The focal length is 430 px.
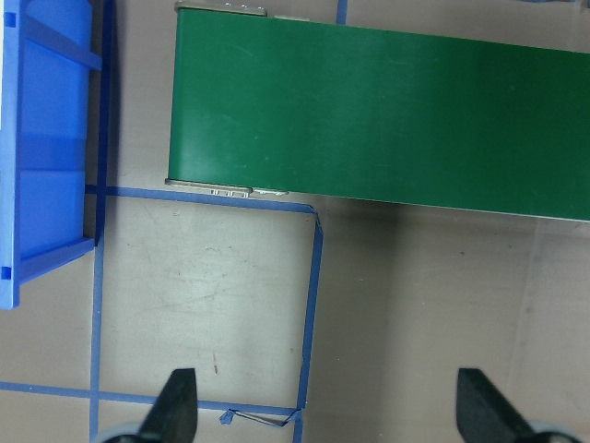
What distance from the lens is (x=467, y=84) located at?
38.4 centimetres

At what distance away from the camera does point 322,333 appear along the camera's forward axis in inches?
19.17

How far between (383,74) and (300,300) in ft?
0.829

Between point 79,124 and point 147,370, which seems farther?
point 147,370

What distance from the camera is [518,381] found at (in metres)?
0.496

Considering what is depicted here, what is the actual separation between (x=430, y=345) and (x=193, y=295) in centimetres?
27.5

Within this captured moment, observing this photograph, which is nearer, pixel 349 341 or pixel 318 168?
pixel 318 168

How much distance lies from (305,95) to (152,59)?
0.179 meters

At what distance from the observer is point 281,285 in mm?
479

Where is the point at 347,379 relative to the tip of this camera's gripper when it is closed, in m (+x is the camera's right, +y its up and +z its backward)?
(0.045, -0.123, -0.334)

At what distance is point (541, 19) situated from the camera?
0.441m

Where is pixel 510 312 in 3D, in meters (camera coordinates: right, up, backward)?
(0.241, -0.101, -0.485)

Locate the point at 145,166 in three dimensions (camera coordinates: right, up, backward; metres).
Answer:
(-0.164, 0.061, -0.461)

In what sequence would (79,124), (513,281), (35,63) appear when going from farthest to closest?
(513,281) > (79,124) > (35,63)

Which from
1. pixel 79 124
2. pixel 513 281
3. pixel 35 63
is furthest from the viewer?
pixel 513 281

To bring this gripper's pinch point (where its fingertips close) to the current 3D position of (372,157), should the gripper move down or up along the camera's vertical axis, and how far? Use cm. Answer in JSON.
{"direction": "up", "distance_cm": 11.8}

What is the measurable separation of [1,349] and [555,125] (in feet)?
2.061

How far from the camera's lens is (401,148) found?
39.0 centimetres

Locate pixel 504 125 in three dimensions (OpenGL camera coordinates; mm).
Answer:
(189, 88, -389)

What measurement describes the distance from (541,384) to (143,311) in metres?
0.467

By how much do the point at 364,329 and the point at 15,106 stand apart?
392 millimetres

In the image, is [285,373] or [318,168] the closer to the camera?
[318,168]

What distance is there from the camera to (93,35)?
442 mm

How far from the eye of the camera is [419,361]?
49.2cm

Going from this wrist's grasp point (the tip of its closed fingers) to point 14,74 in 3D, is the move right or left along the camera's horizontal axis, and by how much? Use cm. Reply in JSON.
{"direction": "left", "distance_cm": 22.1}

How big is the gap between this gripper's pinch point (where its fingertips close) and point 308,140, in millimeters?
264

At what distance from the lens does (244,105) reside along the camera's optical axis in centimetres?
38.4
